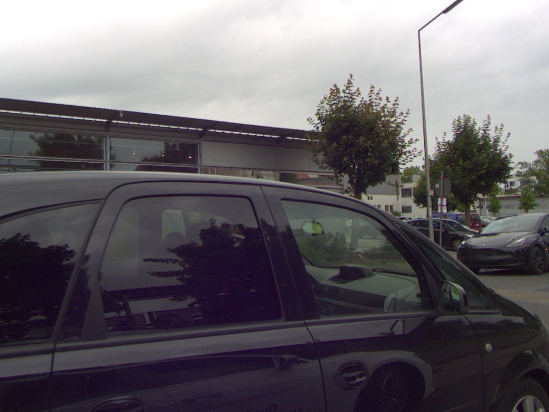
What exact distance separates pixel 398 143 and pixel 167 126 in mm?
8505

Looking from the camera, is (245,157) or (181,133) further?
(245,157)

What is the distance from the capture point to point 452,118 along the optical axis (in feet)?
83.5

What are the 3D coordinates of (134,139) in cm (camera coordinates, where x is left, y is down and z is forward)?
(612, -279, 1929)

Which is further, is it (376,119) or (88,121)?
(376,119)

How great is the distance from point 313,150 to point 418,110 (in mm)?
4114

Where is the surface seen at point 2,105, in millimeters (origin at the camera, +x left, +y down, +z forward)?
(8490, -3021, 13264)

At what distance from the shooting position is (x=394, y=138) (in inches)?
697

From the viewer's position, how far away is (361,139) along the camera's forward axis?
17.3 meters

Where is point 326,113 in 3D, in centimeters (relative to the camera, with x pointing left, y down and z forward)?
(-196, -346, 1797)

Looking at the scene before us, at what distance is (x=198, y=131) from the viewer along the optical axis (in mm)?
17694

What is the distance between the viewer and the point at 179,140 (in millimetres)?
20043

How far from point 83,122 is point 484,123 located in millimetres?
20418

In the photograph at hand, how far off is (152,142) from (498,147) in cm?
1719

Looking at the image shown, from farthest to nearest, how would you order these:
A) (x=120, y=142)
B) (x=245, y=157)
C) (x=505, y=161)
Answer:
(x=505, y=161)
(x=245, y=157)
(x=120, y=142)

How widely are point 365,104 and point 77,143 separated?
11939mm

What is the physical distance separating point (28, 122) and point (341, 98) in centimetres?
1123

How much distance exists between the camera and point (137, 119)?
15964 millimetres

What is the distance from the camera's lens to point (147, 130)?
1644 cm

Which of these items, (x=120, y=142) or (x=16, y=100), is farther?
(x=120, y=142)

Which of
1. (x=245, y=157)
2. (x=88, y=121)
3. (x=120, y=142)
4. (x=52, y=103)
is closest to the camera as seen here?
(x=52, y=103)

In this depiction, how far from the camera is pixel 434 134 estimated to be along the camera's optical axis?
25.9 m

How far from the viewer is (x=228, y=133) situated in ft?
61.1
